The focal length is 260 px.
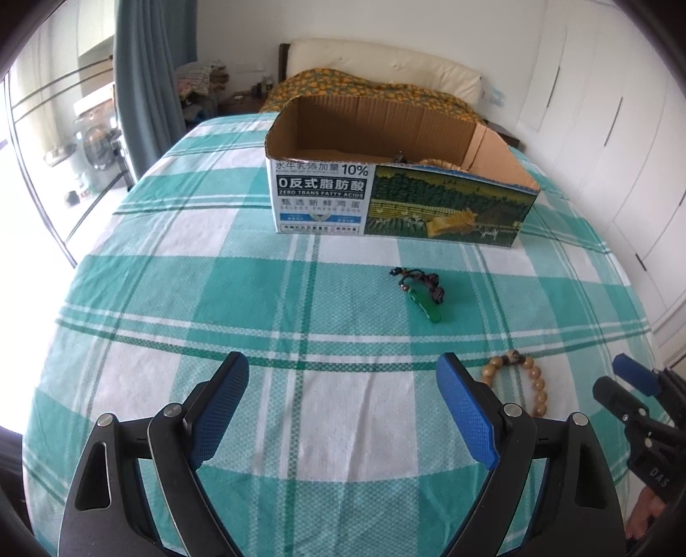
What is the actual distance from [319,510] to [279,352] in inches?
4.37

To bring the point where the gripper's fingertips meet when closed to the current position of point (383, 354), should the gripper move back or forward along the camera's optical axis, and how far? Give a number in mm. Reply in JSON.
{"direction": "forward", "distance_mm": 53}

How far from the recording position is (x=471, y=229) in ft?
0.82

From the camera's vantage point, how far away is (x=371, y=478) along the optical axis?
129mm

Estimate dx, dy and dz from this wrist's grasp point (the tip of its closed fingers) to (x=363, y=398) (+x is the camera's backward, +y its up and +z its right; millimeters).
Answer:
(-32, -40, 15)

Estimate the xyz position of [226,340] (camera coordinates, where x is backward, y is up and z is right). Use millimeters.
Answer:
(-178, -41, -83)

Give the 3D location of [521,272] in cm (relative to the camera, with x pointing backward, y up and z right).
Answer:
(-25.0, 1.3, 20.5)

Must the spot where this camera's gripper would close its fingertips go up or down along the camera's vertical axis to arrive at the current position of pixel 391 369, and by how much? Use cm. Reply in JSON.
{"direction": "down", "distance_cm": 2.5}

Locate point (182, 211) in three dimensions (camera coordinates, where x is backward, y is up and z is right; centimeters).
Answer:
(-26.6, 8.7, -18.8)

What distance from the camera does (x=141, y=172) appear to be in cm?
117.8

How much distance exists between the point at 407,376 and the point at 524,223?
1.002 feet

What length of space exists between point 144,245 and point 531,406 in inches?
15.77

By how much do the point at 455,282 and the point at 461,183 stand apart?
0.09 meters

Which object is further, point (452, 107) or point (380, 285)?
point (452, 107)

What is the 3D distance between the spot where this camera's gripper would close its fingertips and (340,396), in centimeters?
5.0

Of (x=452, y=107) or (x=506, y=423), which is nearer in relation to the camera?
(x=506, y=423)

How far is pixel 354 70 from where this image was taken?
1.55m

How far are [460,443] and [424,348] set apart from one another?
0.08 meters

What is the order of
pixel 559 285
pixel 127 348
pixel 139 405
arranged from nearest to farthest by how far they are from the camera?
pixel 139 405
pixel 127 348
pixel 559 285

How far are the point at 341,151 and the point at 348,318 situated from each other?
0.29 metres

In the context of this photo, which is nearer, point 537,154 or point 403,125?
point 403,125

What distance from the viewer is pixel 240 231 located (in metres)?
0.25

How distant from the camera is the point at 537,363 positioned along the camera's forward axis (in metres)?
0.18

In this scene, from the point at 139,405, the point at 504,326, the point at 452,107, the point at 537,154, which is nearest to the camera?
the point at 139,405

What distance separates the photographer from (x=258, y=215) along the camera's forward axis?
267 millimetres

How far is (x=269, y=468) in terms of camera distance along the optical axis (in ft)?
0.42

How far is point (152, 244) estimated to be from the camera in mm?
230
